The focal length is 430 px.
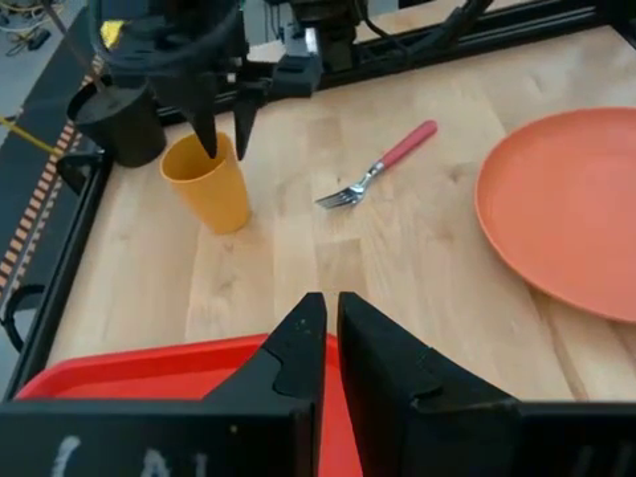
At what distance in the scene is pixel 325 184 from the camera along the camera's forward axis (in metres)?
0.515

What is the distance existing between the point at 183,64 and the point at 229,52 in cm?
5.4

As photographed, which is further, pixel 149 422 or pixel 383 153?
pixel 383 153

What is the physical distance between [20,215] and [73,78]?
1174 mm

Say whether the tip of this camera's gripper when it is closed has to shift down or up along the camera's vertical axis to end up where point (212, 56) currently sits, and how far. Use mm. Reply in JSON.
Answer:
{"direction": "up", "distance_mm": 152}

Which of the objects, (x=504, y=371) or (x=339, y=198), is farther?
(x=339, y=198)

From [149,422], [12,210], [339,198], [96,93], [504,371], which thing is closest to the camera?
[149,422]

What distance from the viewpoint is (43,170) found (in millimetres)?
2141

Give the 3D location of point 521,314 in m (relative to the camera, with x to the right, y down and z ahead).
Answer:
(0.173, 0.065, 0.374)

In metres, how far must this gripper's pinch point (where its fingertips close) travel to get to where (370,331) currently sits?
0.028

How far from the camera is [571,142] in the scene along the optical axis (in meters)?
0.467

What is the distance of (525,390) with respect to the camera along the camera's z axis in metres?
0.337

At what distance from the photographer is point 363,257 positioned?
441 mm

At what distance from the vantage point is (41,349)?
0.436 m

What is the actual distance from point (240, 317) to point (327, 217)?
0.147 m

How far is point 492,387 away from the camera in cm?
6.3

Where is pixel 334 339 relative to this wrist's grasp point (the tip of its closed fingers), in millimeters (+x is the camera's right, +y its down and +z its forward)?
(10, 67, 262)

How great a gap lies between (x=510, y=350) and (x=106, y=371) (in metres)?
0.367

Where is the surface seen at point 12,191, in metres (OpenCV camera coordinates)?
(-1.565, -0.241, 2.091)

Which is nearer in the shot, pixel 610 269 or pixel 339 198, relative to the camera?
pixel 610 269

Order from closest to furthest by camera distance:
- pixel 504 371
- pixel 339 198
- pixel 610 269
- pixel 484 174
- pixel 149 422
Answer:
pixel 149 422 < pixel 504 371 < pixel 610 269 < pixel 484 174 < pixel 339 198

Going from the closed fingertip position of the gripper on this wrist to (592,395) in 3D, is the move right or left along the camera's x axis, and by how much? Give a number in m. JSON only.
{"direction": "right", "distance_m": 0.199}

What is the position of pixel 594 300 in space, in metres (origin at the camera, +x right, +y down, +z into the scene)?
(0.229, 0.052, 0.369)

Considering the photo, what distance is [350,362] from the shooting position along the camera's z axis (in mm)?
93

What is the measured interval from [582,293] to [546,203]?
0.103 meters

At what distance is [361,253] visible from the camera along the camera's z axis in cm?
44.4

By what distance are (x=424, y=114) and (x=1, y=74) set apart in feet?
11.982
